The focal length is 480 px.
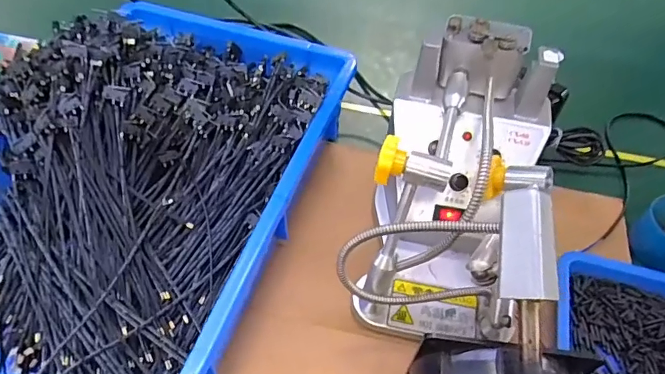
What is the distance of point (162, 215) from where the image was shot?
0.456 m

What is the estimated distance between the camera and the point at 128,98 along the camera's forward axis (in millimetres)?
485

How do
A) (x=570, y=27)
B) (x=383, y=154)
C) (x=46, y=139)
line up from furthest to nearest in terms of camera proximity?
(x=570, y=27) → (x=46, y=139) → (x=383, y=154)

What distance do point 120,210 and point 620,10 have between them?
0.912 m

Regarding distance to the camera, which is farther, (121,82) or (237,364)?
(121,82)

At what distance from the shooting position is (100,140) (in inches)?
18.26

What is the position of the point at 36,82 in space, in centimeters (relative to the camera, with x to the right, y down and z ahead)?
(-26.8, -9.2, 46.0)

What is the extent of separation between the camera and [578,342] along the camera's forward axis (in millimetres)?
415

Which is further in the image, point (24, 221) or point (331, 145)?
point (331, 145)

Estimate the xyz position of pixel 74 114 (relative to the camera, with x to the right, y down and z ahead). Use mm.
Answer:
(-235, -64, 458)

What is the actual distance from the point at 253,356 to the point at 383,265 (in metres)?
0.141

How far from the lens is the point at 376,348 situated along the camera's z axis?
0.407 meters

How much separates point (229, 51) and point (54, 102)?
0.195 metres

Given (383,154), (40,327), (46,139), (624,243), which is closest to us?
(383,154)

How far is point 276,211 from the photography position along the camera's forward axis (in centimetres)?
42.2

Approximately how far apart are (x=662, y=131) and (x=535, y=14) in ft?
1.472

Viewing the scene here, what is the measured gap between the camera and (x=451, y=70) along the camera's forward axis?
0.450 m

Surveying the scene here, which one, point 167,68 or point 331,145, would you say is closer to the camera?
point 167,68

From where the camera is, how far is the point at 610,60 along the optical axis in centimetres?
92.8

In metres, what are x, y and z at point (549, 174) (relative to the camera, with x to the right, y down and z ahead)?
(0.172, -0.009, 0.374)

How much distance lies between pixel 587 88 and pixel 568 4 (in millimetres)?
170

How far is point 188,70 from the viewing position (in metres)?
0.520

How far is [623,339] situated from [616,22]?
0.705 metres
